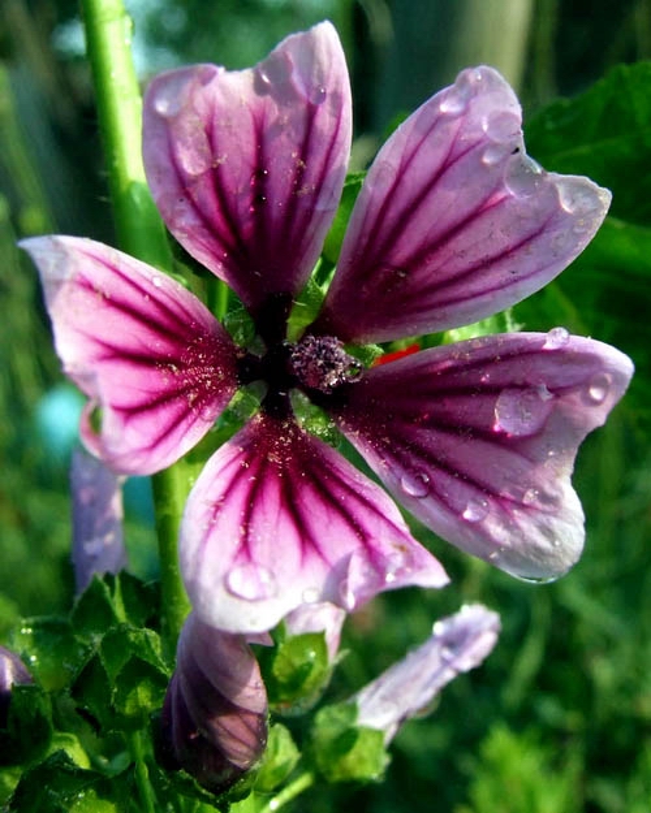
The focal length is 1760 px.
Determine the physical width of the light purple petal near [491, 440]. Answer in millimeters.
16
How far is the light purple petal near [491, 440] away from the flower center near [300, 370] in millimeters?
20
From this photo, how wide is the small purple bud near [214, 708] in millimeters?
8
